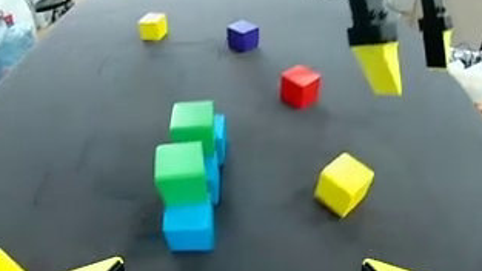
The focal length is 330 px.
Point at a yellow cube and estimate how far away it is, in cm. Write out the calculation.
Position in the image: (347, 177)
Edges: (327, 205), (359, 162)
Size in the image = √((359 - 327)² + (205 - 162)²) = 54 px
Actual size ≈ 4.1 cm
Depth = focal length · actual size / size in the image = 330 · 4.1 / 54 = 25.1 cm
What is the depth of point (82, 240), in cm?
22.3
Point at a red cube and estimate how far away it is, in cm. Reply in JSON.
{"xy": [299, 83], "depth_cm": 31.7}
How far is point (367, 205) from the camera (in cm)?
24.7
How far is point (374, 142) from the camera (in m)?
0.30
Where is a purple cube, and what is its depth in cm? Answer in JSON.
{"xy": [242, 34], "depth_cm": 40.5}
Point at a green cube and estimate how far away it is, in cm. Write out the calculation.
Position in the image: (180, 165)
Edges: (175, 143), (183, 204)
Size in the image = √((183 - 175)² + (204 - 143)²) = 62 px
Actual size ≈ 4.0 cm
Depth = focal length · actual size / size in the image = 330 · 4.0 / 62 = 21.3 cm
